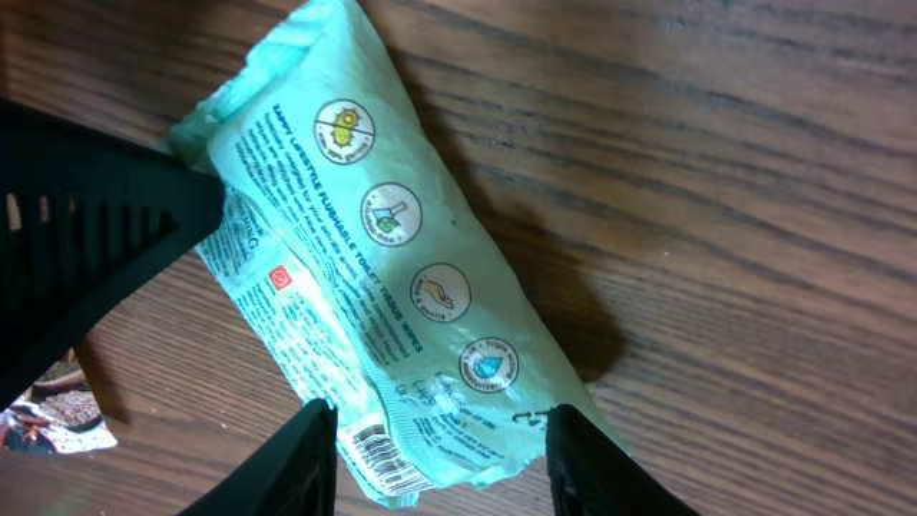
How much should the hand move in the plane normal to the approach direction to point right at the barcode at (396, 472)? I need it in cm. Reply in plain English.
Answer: To line the gripper up with the barcode at (396, 472) in its own frame, it should move 1.5 cm left and 3.2 cm down.
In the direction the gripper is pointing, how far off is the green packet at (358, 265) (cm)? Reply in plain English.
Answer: The along-axis distance from the fingertips to the green packet at (358, 265) works out to 1.7 cm.
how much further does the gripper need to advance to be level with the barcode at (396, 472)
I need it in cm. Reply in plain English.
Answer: Ignoring sideways offset, the barcode at (396, 472) is ahead of the fingertips along the approach axis by 1.6 cm.
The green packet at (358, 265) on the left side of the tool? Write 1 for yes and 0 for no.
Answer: 1
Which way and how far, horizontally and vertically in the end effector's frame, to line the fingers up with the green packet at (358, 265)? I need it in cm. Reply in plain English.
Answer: In the tool frame, pointing the fingers straight at the green packet at (358, 265) calls for a shift of 2.0 cm left and 2.8 cm up.
